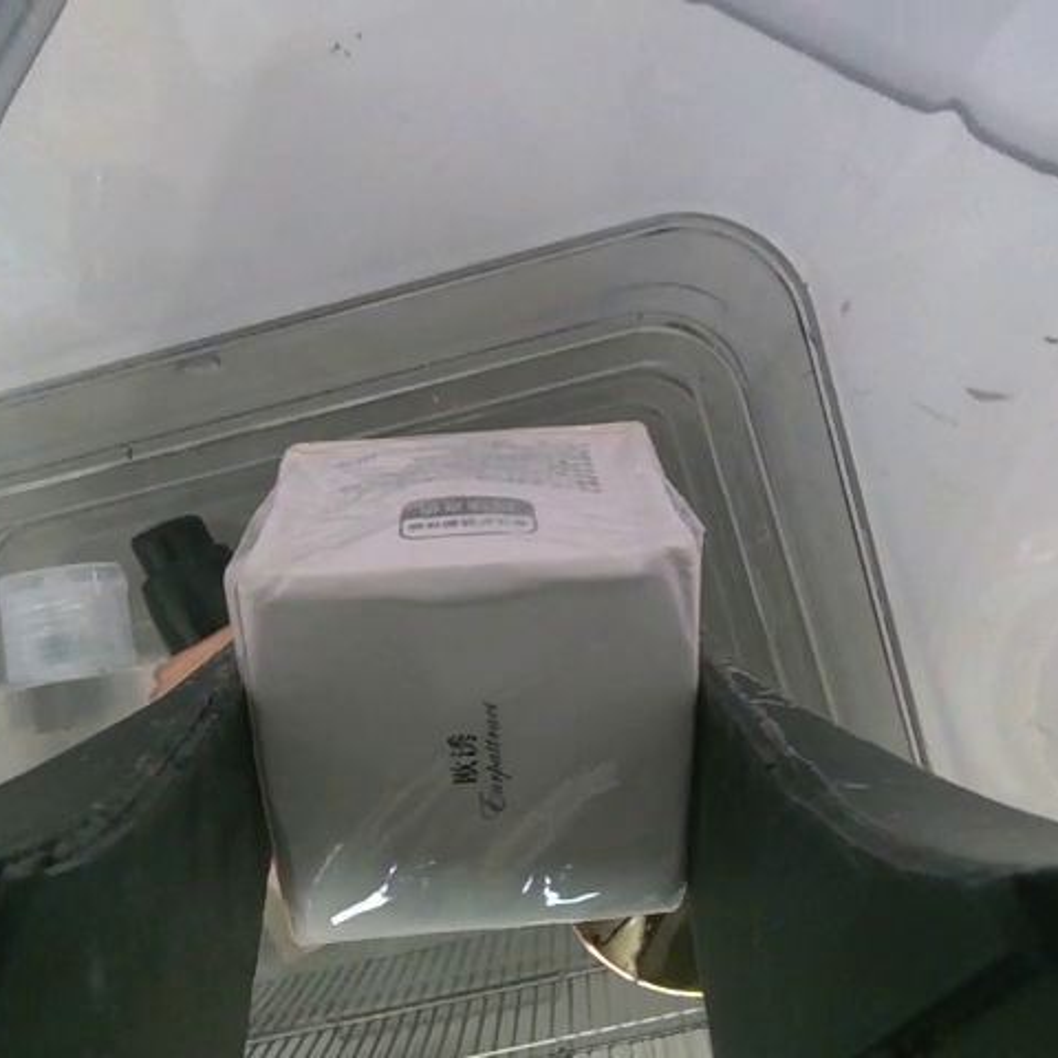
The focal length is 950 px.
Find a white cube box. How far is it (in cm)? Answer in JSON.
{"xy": [461, 578], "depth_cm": 11.2}
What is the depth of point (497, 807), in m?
0.123
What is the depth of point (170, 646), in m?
0.210
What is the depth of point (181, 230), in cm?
35.8
